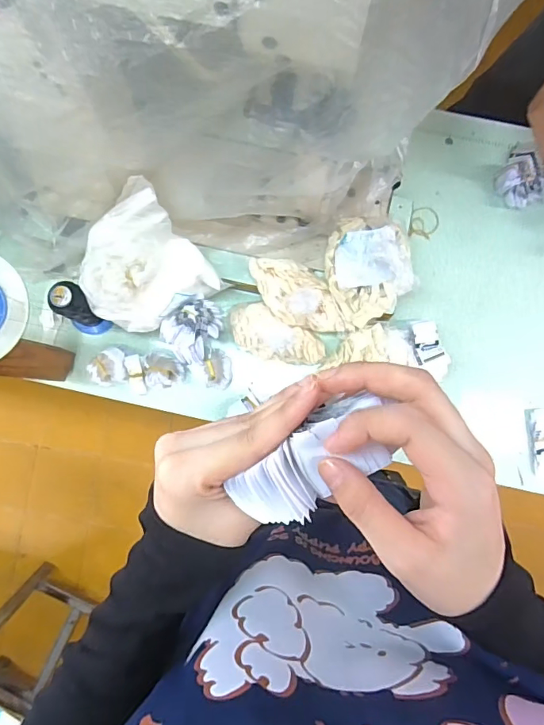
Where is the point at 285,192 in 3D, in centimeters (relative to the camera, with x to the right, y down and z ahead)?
(1.8, -21.7, 59.8)

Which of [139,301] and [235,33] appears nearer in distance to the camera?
[235,33]

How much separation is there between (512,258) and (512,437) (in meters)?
0.27

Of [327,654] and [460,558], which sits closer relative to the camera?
[460,558]

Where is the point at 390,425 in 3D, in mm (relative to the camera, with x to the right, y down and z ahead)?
(50, 27, 197)

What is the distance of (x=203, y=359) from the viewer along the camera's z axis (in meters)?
0.66

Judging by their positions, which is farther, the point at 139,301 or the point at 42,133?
the point at 139,301

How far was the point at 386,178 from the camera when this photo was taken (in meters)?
0.65

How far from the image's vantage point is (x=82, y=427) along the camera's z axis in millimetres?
1416

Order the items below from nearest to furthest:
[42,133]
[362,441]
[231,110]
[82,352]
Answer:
[362,441]
[231,110]
[42,133]
[82,352]

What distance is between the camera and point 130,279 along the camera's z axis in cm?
56.9

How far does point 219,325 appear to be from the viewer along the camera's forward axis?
0.63 meters

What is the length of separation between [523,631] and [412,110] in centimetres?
44.0

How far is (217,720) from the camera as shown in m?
0.20

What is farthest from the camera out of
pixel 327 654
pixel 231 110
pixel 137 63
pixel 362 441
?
pixel 231 110

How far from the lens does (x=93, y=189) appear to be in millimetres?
595

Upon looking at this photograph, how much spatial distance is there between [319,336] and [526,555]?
1077 mm

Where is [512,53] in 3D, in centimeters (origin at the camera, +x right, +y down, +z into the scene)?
(39.2, -50.3, 76.2)

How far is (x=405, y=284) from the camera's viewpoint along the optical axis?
61.7 cm

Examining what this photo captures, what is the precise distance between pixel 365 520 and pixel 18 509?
1462 millimetres

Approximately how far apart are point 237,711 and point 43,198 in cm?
57.5

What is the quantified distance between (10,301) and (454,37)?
48.6 cm

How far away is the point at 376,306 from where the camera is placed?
64.2 cm
